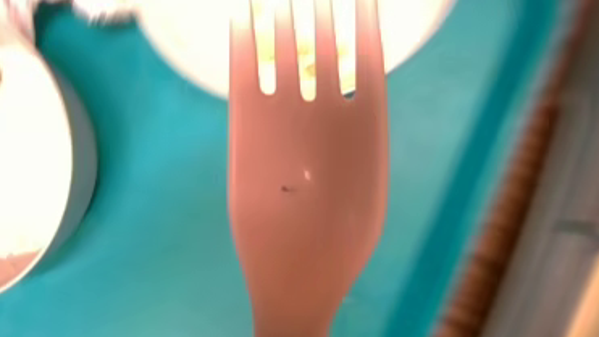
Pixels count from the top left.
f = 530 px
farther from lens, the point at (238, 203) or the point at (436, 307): the point at (436, 307)
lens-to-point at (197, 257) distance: 23.5 centimeters
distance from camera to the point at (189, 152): 23.5 centimeters
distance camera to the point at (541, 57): 21.3 centimeters
